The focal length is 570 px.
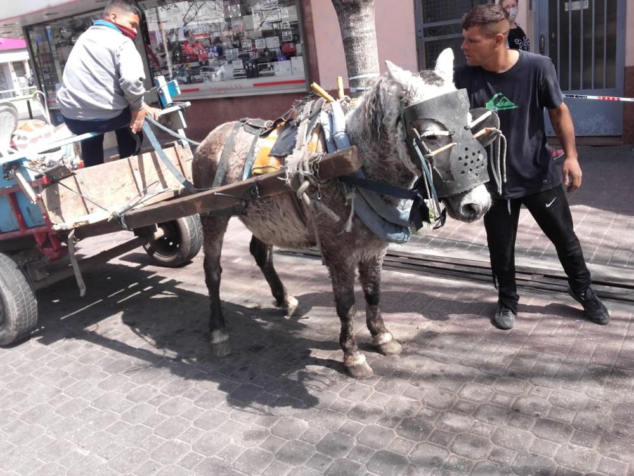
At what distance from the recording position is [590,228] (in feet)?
18.7

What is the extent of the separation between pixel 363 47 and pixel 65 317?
3.66 m

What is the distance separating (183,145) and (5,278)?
1723 mm

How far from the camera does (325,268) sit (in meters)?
5.66

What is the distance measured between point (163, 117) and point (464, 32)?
102 inches

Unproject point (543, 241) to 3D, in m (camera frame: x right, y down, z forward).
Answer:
(2.20, 0.03, 5.57)

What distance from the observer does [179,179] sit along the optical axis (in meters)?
4.21

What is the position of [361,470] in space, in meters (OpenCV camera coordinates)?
(0.23, 1.18, 2.92)

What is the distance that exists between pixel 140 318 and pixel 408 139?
3.16 m

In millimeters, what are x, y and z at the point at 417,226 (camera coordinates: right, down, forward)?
(576, -64, 3297)

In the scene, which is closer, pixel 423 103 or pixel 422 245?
pixel 423 103

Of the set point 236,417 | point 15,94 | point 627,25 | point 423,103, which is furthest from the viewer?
point 15,94

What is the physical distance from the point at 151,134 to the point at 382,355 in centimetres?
235

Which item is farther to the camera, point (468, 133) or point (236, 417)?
point (236, 417)

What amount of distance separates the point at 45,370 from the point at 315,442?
2.30 meters

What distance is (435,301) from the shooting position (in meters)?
4.66

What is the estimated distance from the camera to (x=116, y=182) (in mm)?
4469

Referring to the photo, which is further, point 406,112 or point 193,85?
point 193,85

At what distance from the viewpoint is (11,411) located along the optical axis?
3818 mm

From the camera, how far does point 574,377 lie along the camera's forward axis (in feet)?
11.3

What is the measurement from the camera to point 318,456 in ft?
10.1

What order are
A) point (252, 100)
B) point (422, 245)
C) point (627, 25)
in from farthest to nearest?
point (252, 100) → point (627, 25) → point (422, 245)

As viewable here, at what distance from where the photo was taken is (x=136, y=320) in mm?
4973
